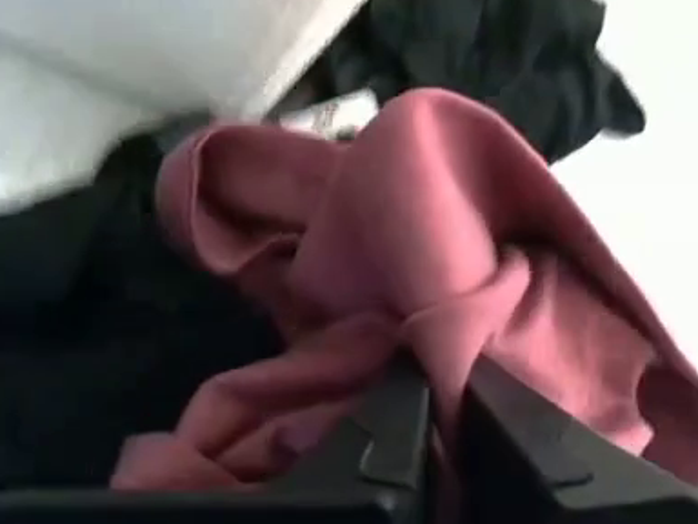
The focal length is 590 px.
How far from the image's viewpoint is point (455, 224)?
10.4 centimetres

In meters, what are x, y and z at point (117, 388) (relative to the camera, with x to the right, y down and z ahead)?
(-0.073, 0.040, 0.190)

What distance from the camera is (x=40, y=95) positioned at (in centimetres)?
26.8

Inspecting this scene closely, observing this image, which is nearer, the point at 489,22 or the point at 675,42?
the point at 489,22

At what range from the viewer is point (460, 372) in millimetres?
89

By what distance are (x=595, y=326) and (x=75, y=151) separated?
235 millimetres

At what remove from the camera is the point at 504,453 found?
7.1cm

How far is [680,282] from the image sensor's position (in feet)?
1.354

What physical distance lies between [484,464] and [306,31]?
7.30 inches

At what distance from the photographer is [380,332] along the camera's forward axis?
0.106m

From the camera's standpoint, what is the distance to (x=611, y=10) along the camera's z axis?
0.453 meters

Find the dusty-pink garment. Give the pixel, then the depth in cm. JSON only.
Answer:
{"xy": [420, 241], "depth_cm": 10.1}

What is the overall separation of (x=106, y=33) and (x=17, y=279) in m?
0.120

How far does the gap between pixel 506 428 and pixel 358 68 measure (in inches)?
10.78

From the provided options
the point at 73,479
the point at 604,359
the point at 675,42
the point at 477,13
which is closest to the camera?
the point at 604,359

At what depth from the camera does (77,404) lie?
0.604ft

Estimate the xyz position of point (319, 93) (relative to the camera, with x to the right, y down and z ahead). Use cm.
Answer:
(-1.5, -8.8, 31.6)

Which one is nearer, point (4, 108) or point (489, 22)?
point (4, 108)
